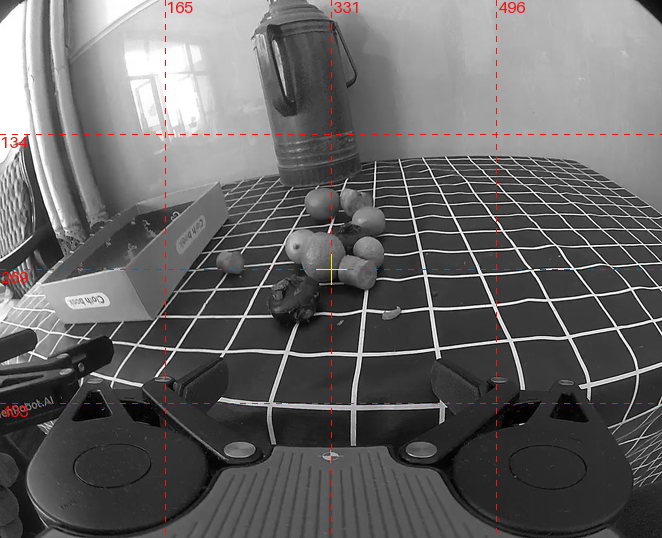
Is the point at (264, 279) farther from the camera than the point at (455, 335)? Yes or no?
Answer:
Yes
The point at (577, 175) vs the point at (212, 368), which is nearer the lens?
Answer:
point at (212, 368)
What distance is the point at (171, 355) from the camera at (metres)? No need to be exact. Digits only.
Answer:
0.21
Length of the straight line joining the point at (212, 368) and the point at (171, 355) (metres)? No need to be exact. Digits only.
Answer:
0.12
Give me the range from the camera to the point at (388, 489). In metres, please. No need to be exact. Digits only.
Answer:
0.05
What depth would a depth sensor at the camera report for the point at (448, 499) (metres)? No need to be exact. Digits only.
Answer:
0.04
